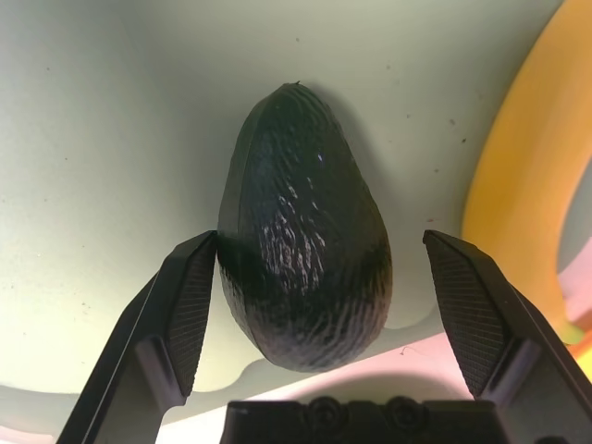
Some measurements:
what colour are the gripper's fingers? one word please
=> black
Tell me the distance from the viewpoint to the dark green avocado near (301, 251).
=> 4.2 inches
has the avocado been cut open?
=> no, it's still whole.
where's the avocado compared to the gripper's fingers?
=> it's in between the two fingers.
